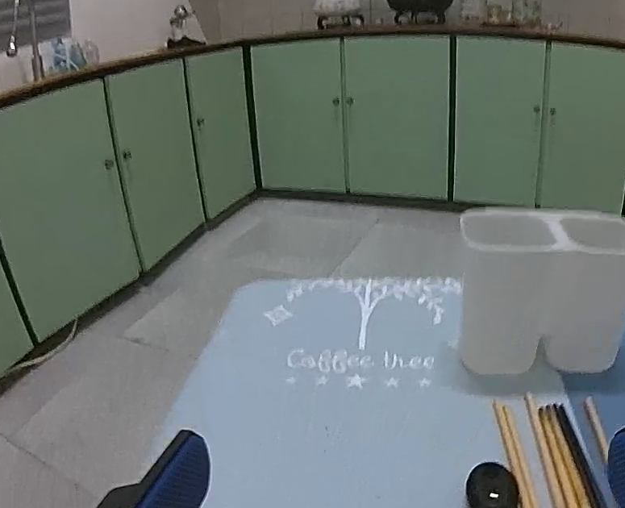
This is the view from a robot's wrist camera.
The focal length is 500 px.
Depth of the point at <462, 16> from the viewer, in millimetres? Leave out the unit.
1858

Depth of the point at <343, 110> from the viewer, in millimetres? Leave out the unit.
2088

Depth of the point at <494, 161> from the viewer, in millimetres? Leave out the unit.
1887

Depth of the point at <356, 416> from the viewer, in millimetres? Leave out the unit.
369

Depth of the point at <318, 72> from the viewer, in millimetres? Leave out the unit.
2062

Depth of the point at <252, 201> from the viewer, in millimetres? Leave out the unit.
2444

